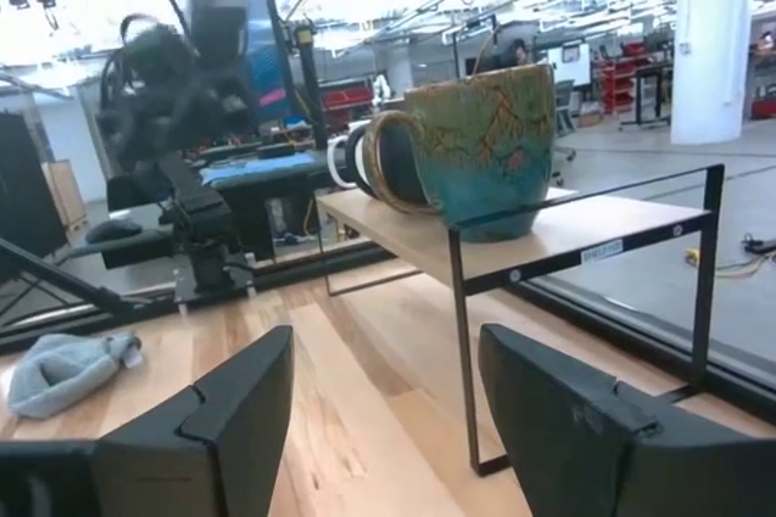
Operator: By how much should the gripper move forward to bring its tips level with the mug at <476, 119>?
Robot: 21.1 cm or so.
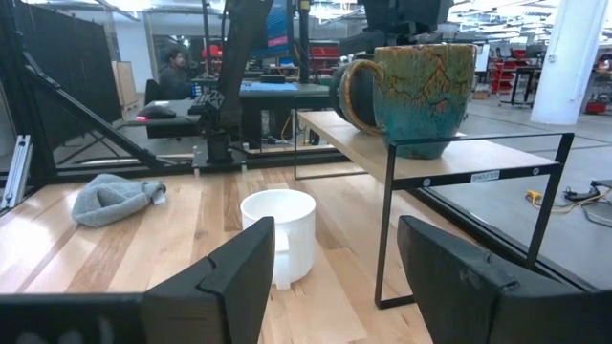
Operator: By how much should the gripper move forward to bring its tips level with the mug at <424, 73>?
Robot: 20.8 cm or so.
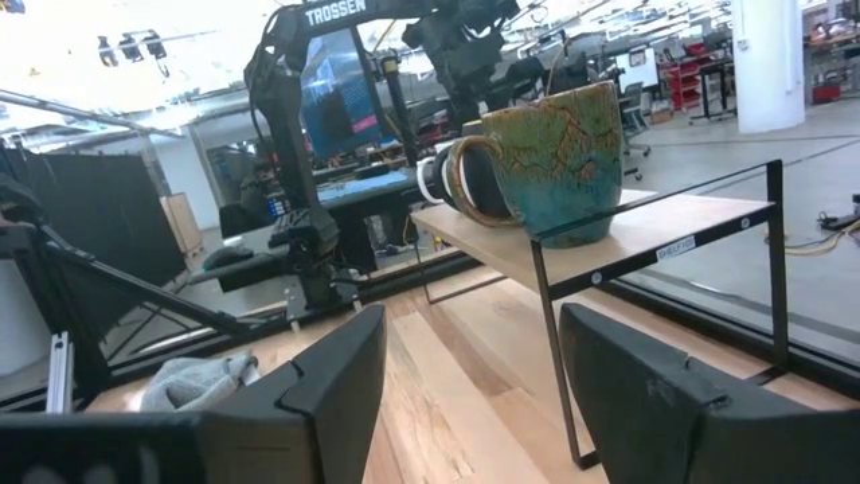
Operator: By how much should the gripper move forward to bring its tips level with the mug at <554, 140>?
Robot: 21.2 cm or so.
